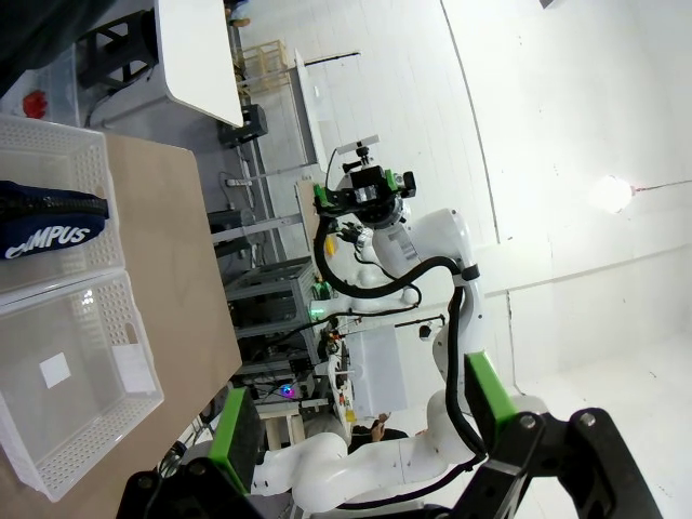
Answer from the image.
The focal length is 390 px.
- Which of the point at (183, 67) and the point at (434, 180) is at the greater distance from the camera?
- The point at (434, 180)
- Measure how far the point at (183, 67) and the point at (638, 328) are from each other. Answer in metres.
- 4.67 meters
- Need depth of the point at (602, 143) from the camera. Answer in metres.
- 3.28 meters
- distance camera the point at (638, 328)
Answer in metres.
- 3.49 meters
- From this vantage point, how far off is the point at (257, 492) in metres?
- 0.79 meters
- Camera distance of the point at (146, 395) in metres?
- 0.54 meters
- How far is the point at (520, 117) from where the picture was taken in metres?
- 3.41 meters
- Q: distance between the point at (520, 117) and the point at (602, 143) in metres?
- 0.94 meters
